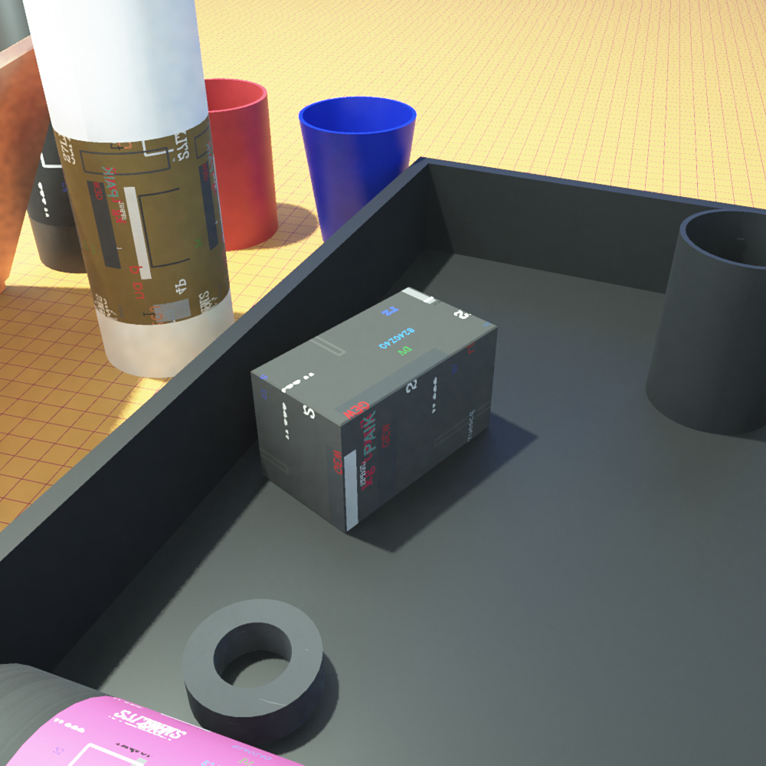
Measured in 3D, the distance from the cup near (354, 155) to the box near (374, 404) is 290 mm.
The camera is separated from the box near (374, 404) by 397 mm.
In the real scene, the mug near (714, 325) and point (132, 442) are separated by 306 mm, point to point.
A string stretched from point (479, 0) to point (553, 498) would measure 1282 mm.
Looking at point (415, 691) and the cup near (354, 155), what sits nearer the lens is point (415, 691).
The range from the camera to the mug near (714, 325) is 452 mm.
